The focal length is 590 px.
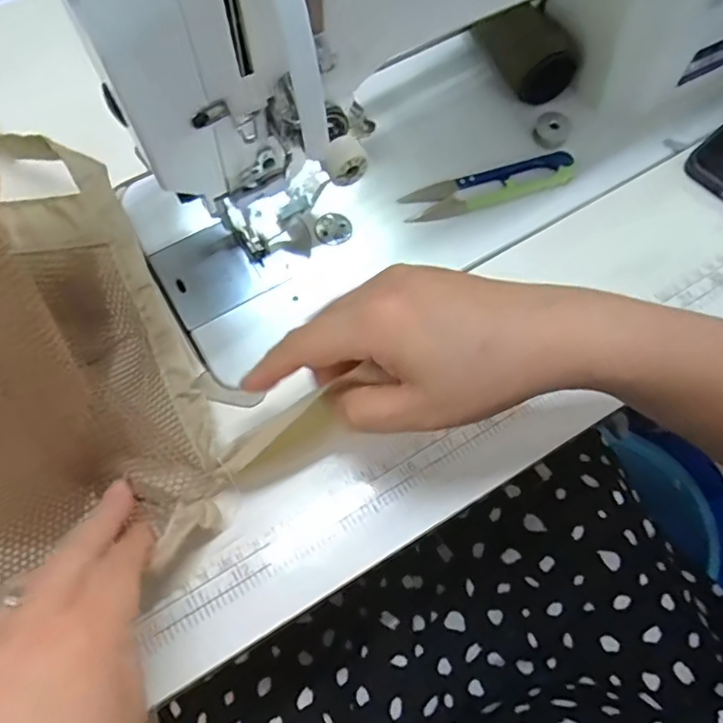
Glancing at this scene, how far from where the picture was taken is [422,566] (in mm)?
485

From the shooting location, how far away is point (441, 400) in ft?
0.807

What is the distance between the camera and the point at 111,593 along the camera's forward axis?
0.225 m

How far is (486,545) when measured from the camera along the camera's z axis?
0.483m

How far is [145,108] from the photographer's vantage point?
0.722 ft

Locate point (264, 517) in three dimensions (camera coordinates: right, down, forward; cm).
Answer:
(-5.2, 8.4, 31.7)

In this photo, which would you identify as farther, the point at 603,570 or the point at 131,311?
the point at 603,570

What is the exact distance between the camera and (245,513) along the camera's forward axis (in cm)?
31.8

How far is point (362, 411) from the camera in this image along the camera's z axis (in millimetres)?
265

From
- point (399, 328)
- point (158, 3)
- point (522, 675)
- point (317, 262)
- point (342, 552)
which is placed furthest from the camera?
point (522, 675)

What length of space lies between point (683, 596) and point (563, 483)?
4.87 inches

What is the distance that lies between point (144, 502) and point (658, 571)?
39.0 cm

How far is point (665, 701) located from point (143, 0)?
0.513 meters

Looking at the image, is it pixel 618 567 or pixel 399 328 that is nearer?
pixel 399 328

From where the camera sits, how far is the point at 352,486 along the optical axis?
32.1 centimetres

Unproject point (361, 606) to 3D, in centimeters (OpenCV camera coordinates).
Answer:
(0.0, 20.5, 49.4)

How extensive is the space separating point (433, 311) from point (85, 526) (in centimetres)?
17.6

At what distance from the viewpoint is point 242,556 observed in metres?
0.310

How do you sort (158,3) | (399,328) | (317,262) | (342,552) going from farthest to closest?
(317,262) → (342,552) → (399,328) → (158,3)

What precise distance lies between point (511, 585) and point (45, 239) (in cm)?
41.6

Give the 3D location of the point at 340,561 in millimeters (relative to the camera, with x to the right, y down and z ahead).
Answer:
(-11, 106, 311)

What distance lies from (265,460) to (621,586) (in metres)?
0.305

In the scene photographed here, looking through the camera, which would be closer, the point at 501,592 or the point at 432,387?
the point at 432,387
